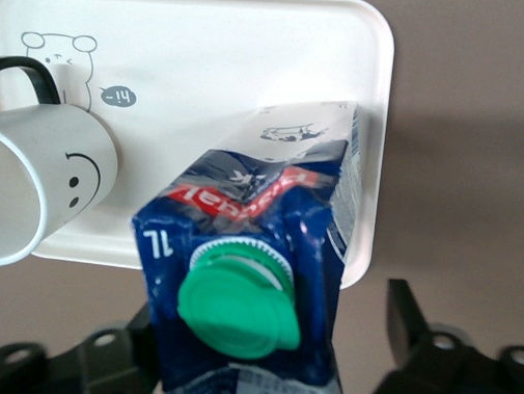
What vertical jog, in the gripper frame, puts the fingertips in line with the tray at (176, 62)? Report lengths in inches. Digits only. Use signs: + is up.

4.2

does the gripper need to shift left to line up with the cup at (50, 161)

yes

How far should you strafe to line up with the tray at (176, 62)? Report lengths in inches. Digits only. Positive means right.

-3.5

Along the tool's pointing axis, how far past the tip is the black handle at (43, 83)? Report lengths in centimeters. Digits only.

13.9

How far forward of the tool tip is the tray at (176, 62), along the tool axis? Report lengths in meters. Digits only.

0.143

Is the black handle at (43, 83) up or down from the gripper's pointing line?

up

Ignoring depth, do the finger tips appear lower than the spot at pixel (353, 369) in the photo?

no

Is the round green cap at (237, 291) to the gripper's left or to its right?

left

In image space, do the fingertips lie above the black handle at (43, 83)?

no

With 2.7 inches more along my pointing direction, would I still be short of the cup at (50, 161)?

yes

